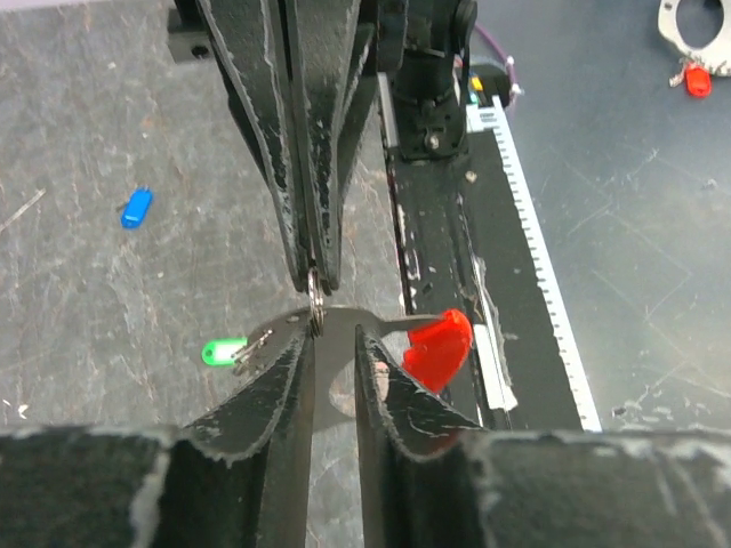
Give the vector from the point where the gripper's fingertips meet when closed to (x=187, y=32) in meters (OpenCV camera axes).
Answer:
(-0.048, -0.098, 0.008)

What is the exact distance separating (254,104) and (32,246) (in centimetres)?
47.4

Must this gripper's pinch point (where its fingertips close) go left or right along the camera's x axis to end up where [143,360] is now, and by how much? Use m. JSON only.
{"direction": "left", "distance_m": 0.182}

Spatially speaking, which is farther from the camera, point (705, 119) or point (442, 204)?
point (705, 119)

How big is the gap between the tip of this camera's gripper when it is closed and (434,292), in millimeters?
298

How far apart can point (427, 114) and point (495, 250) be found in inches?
6.75

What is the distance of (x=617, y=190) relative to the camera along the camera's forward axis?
1.585ft

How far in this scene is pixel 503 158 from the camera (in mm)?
509

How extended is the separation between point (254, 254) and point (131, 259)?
12.0 cm

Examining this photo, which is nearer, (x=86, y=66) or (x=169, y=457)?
(x=169, y=457)

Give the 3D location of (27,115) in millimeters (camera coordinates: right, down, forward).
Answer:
(-407, -191, 570)

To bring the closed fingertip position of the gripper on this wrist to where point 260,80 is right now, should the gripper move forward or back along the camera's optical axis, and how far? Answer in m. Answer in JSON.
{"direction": "back", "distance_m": 0.034}

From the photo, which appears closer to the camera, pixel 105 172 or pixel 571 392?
pixel 571 392

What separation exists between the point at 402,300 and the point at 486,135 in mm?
210

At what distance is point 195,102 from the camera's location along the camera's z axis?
1.864 feet

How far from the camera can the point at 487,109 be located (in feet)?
1.784

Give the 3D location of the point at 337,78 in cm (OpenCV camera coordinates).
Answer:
(-0.7, -4.6, 11.6)

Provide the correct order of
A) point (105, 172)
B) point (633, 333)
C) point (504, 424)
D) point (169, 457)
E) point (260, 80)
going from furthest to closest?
point (105, 172)
point (633, 333)
point (504, 424)
point (260, 80)
point (169, 457)

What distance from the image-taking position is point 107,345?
423 mm

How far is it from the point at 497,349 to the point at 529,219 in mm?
137

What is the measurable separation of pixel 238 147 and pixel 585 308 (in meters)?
0.379

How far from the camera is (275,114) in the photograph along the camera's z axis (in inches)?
4.63

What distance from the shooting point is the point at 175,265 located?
46.0 centimetres

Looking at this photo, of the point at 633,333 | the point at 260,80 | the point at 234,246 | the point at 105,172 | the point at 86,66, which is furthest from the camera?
the point at 86,66

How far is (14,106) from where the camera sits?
57.8 cm

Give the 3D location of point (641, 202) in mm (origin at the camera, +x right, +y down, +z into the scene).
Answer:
(258, -67, 475)

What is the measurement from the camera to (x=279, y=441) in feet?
0.236
